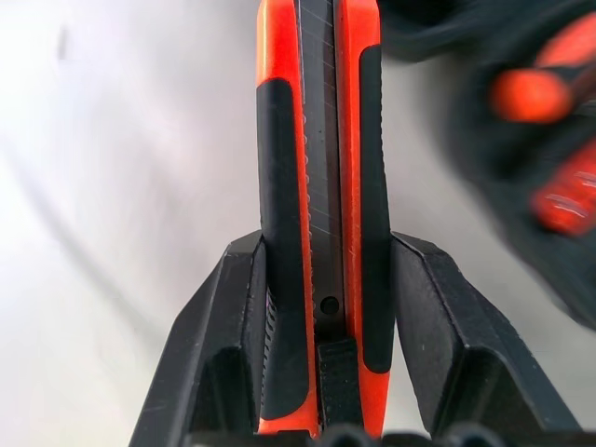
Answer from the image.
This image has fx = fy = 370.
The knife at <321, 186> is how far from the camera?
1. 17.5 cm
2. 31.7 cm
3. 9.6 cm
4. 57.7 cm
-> 3. 9.6 cm
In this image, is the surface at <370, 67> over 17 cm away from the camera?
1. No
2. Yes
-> 1. No
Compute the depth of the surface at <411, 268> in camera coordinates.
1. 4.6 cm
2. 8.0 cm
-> 2. 8.0 cm
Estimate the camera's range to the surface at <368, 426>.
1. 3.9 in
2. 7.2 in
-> 1. 3.9 in
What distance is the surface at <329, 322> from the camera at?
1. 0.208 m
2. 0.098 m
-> 2. 0.098 m
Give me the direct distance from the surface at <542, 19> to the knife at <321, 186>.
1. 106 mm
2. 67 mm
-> 1. 106 mm
